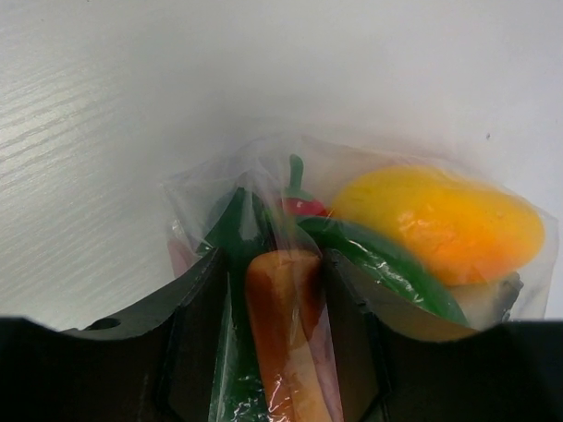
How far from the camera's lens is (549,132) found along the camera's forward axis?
0.27 m

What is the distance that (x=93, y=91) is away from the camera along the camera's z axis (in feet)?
0.50

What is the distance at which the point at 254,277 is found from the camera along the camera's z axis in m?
0.13

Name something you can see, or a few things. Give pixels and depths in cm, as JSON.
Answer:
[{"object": "orange-brown wedge", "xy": [280, 320], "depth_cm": 12.6}, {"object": "green cucumber", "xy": [382, 265], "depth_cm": 14.5}, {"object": "red chili", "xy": [303, 204], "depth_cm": 15.5}, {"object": "yellow fruit", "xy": [437, 223], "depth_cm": 15.9}]

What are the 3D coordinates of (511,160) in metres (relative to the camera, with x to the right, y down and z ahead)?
(0.164, -0.036, 0.255)

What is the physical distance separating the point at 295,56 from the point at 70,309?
16.2 centimetres

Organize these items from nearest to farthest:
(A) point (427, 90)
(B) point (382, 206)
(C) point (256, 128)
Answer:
(B) point (382, 206) → (C) point (256, 128) → (A) point (427, 90)

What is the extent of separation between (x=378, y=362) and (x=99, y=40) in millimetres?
160

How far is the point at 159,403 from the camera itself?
0.07 meters

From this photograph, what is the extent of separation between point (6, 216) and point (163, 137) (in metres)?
0.07

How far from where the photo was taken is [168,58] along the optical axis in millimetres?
161

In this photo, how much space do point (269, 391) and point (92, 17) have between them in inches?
6.47

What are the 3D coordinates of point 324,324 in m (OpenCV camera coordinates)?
(0.016, 0.042, 0.134)

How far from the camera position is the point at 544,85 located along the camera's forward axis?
0.26m

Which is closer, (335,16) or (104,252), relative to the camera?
(104,252)

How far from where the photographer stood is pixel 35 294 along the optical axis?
6.11 inches

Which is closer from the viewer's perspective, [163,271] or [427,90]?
[163,271]

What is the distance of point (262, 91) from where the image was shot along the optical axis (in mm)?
179
